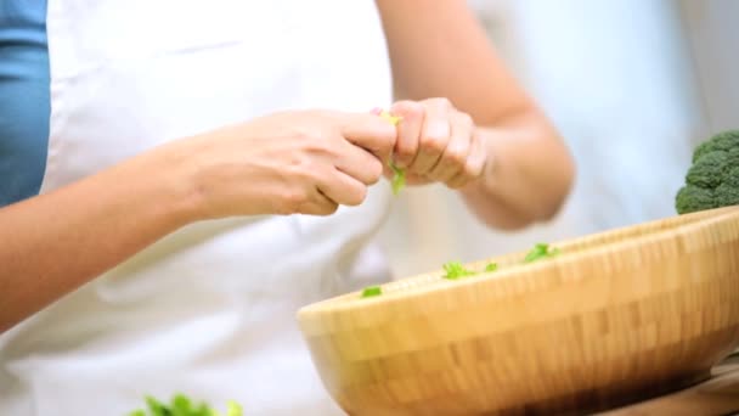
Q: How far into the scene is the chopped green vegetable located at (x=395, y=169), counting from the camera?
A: 93.0 centimeters
